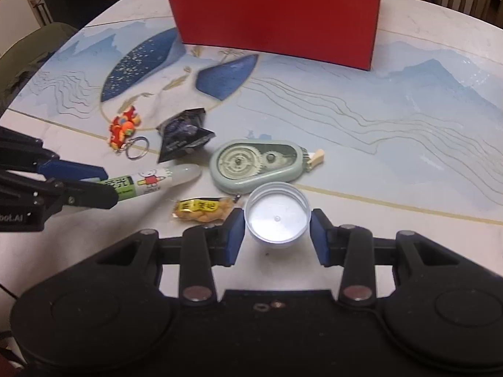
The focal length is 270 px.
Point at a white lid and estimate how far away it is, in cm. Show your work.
Position in the image: (277, 211)
Opposite edges: (277, 182), (277, 245)
Apparent span = 245 − 182 = 63 px
True span ≈ 3.6 cm
Depth = focal length × true span / apparent span = 270 × 3.6 / 63 = 15.4 cm
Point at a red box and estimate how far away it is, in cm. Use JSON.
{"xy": [283, 14], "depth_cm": 28.6}
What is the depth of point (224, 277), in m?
0.189
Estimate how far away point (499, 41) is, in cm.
36.7
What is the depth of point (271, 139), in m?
0.263
